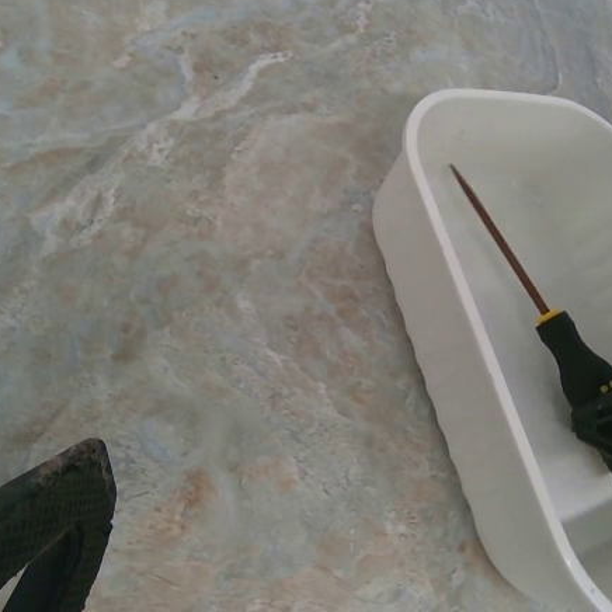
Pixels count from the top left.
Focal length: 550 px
Question: Is the bin seen at (x=409, y=263) right of the gripper or left of it?
Answer: right

Question: Is the screwdriver seen at (x=570, y=353) right of the gripper or left of it?
Answer: right

Question: What advance is still needed to bring the fingertips level with the bin seen at (x=409, y=263)?
Answer: 6.1in

Question: distance from camera to the screwdriver seen at (x=570, y=353)?
Answer: 10.6in

